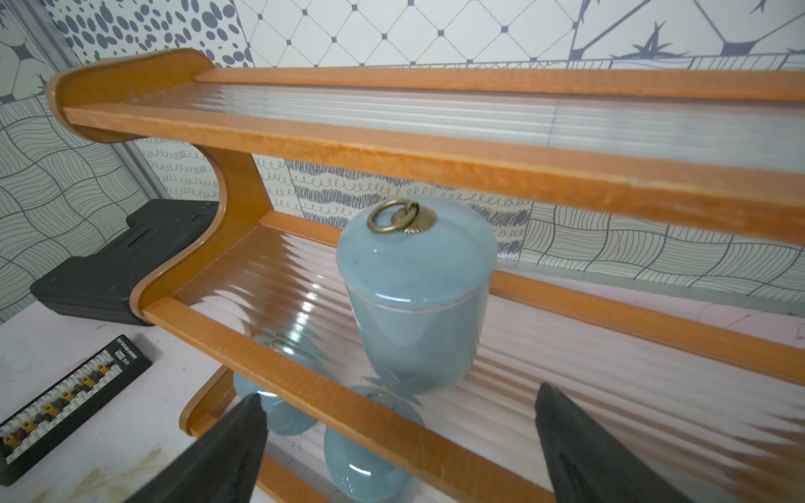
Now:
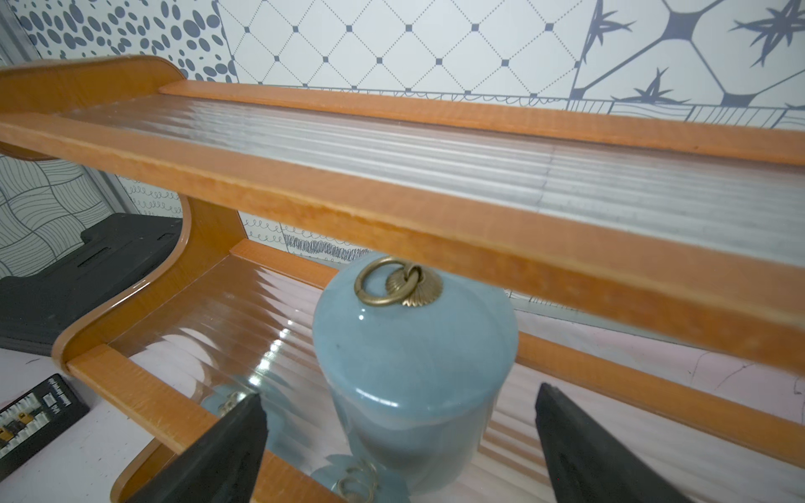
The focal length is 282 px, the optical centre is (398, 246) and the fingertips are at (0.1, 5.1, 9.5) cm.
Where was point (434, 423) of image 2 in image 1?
[429, 311]
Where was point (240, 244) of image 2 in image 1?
[268, 215]
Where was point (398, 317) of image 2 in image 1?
[401, 241]
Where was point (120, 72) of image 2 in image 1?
[164, 65]
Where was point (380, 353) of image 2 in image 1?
[389, 266]
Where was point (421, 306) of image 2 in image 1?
[418, 232]
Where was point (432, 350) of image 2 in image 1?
[427, 262]
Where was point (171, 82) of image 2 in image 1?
[203, 71]
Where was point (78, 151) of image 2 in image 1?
[155, 127]
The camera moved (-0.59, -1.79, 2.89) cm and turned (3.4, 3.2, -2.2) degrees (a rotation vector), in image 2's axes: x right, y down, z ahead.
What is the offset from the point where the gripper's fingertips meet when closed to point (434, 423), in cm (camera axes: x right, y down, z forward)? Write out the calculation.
Same point in image 1: (429, 311)
Lens distortion: small
Corrected for the turn = (429, 311) rotated by (-3.4, -3.2, 2.2) degrees = (411, 329)
Parallax in y = 329 - 423 = -94 px
Pixels from centre = 329 - 246 = 83 px
Depth = (focal length * move down - pixels from centre * move ahead) / parallax = (282 * (-1.79) - 83 * 2.89) / (-94) = (-504.78 - 239.87) / (-94) = -744.65 / (-94) = 7.9 cm
Right of the camera ≈ 1.0 cm
Down from the camera ≈ 4.7 cm
From the fingertips = (right, down, depth) - fingertips = (1.0, 4.7, 7.9) - (0.1, 5.1, 9.5) = (0.9, -0.4, -1.6) cm
Between the fingers? maybe
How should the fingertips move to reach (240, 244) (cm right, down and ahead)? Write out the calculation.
Same point in image 1: (268, 215)
Lens distortion: small, but non-square pixels can throw off triangulation
Depth by eye ≈ 27.9 cm
Right of the camera = (x - centre x) * depth / focal length = (240 - 398) * 27.9 / 282 = -15.6 cm
Down from the camera = (y - centre y) * depth / focal length = (244 - 246) * 27.9 / 282 = -0.2 cm
From the fingertips = (right, down, depth) - fingertips = (-15.6, -0.2, 27.9) - (0.1, 5.1, 9.5) = (-15.7, -5.3, 18.4) cm
Between the fingers? no
